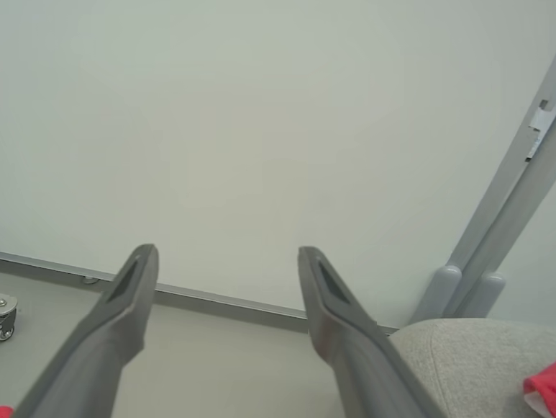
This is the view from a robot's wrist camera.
1. What distance separates the spot at (170, 307) from the camera (mm)?
roughly 710 millimetres
2. What distance separates the spot at (295, 111) from the camera (mm)?
roughly 502 millimetres
3. What distance separates the spot at (363, 26) from the camera (mm)?
roughly 454 millimetres
4. What distance separates the spot at (208, 160) from the camera (mm)?
roughly 536 millimetres
